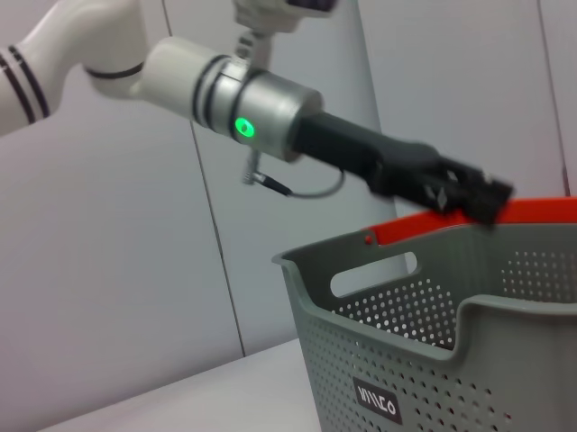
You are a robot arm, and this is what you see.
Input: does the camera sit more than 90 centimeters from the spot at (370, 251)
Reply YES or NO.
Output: NO
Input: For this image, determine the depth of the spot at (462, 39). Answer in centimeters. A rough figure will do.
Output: Looks like 70 centimeters.
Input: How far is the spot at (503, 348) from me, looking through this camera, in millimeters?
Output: The depth is 267 millimeters.
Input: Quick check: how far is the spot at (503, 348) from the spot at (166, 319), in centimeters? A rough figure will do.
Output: My estimate is 62 centimeters.
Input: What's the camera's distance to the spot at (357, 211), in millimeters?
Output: Around 921 millimeters.
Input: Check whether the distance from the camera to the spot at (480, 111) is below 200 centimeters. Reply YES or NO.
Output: YES
